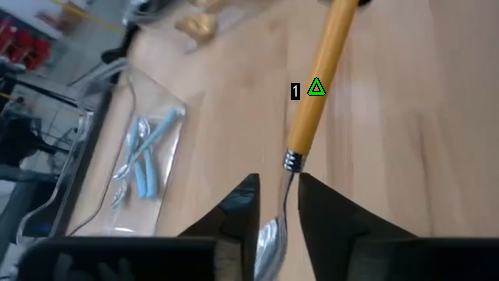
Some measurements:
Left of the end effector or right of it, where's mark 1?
The answer is right.
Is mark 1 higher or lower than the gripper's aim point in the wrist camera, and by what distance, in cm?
Should be 4.2 cm up.
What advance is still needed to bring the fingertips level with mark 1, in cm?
1.1 cm from the fingertips.
